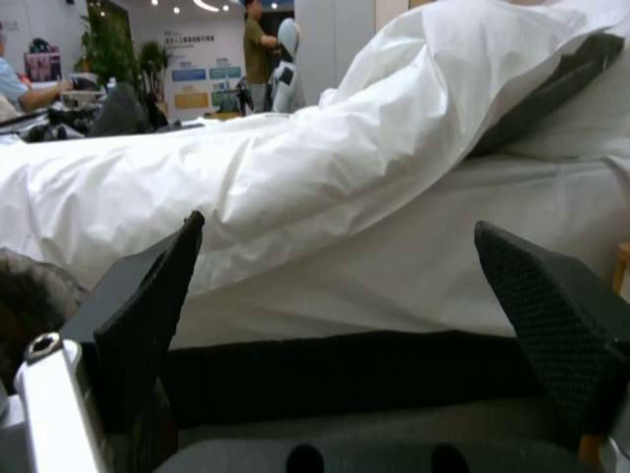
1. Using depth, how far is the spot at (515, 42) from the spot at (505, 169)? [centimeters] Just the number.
13.4
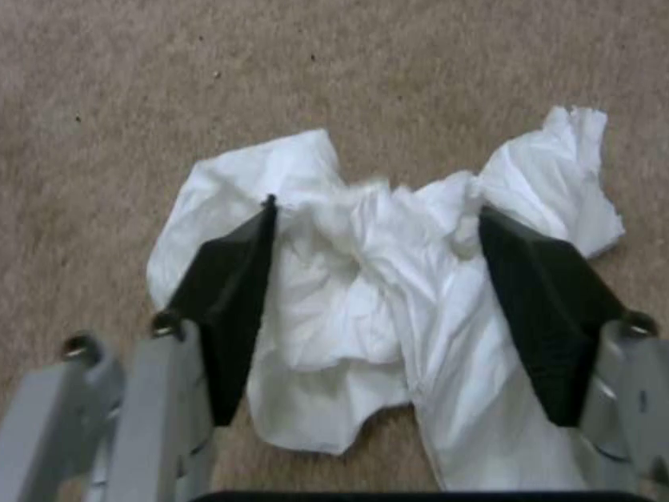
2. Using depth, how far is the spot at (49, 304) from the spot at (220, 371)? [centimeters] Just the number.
12.1
